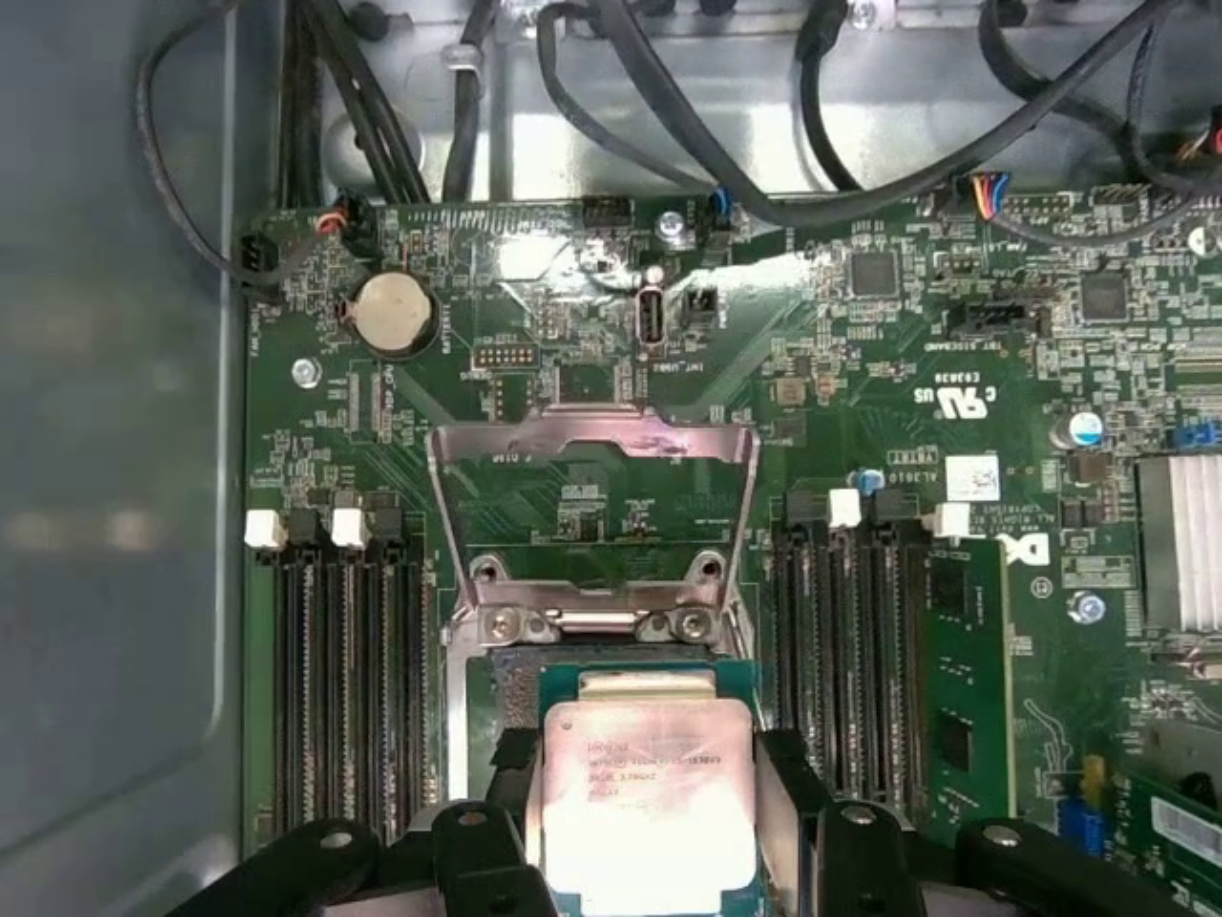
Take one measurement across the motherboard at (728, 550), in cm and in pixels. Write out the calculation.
Actual size ≈ 22.4 cm
Edge pixels: (251, 548), (1208, 554)
Apparent size = sqrt((1208 - 251)^2 + (554 - 548)^2) = 957 px
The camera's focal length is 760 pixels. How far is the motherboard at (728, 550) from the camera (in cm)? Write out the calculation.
Depth = focal length * actual size / apparent size = 760 * 22.4 / 957 = 17.8 cm
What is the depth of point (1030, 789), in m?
0.18
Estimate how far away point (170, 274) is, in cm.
16.9
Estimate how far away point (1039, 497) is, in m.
0.19
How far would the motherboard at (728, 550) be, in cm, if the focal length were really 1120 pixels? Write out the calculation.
Depth = focal length * actual size / apparent size = 1120 * 22.4 / 957 = 26.2 cm
